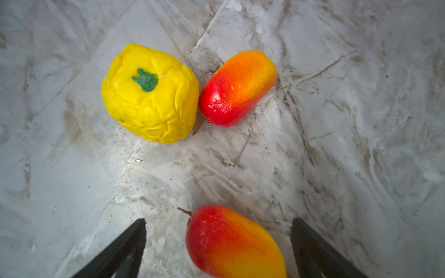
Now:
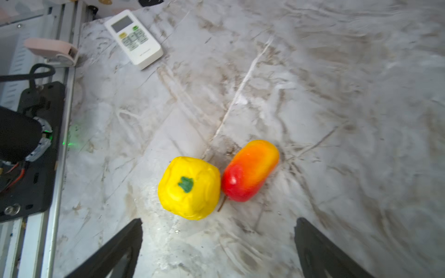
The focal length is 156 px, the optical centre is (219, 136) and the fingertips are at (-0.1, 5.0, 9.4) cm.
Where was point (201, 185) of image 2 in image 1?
[169, 83]
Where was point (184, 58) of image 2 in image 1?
out of view
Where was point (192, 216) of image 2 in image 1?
[155, 129]
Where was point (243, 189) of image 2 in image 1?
[229, 105]
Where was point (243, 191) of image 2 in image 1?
[229, 108]
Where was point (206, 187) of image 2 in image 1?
[176, 89]
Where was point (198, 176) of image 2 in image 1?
[165, 71]
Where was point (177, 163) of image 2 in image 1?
[133, 50]
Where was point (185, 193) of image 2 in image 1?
[143, 92]
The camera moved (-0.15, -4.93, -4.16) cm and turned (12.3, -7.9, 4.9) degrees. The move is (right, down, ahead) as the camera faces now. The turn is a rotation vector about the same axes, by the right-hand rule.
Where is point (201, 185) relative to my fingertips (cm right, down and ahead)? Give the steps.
In image 1: (169, 83)
Lens distortion: small, but non-square pixels can throw off triangulation
Depth ≈ 14.7 cm
Right of the camera ≈ -1.7 cm
Down from the camera ≈ 4.3 cm
Offset = (right, down, depth) - fingertips = (-1.7, 4.3, 14.7) - (-0.1, 5.0, 9.4) = (-1.6, -0.7, 5.3) cm
Between the fingers? no
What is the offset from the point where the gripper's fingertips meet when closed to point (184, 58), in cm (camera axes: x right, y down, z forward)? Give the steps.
In image 1: out of view, so can't triangulate
Depth ≈ 27.6 cm
Right of the camera ≈ -6.2 cm
Down from the camera ≈ -12.9 cm
Offset = (right, down, depth) - fingertips = (-6.2, -12.9, 27.6) - (-0.1, 5.0, 9.4) = (-6.1, -17.9, 18.2) cm
Between the fingers? no
